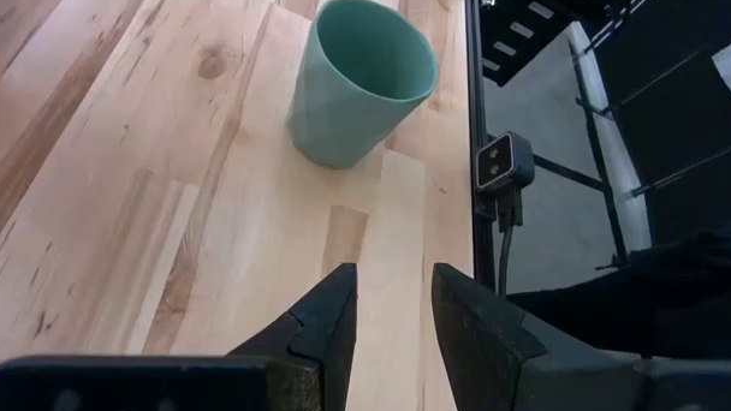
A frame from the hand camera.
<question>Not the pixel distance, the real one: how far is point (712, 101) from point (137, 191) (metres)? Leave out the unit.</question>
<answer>2.528</answer>
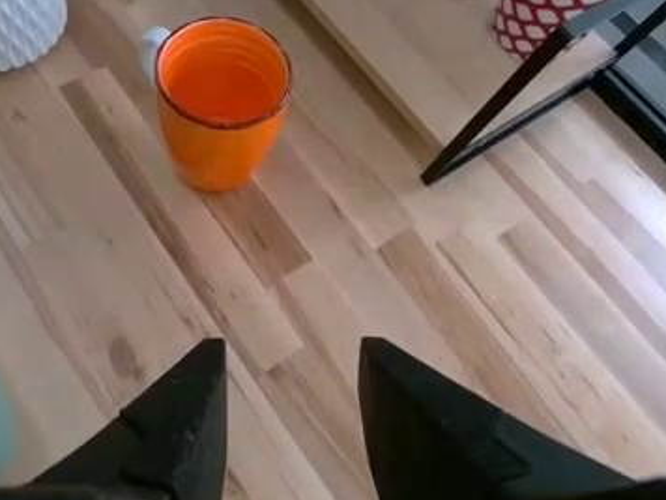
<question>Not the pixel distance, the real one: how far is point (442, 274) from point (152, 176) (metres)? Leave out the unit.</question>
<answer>0.231</answer>
